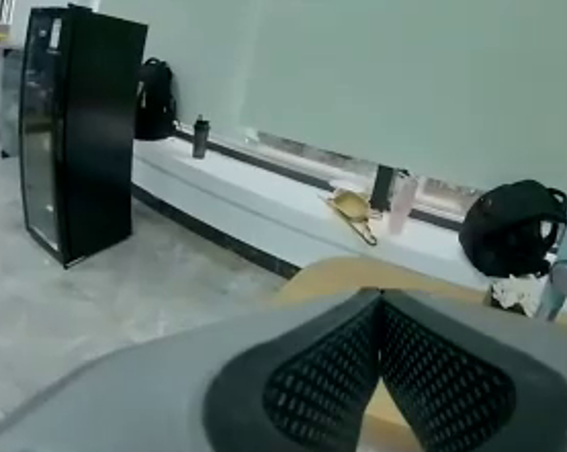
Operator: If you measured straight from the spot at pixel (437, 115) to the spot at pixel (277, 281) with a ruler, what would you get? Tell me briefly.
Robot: Approximately 1.05 metres.
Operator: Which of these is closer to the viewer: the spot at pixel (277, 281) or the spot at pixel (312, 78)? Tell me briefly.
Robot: It's the spot at pixel (312, 78).
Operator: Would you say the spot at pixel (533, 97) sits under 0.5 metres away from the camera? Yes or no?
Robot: No
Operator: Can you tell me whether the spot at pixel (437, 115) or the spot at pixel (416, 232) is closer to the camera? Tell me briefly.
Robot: Closer: the spot at pixel (437, 115)
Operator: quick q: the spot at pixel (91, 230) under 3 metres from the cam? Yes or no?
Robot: Yes
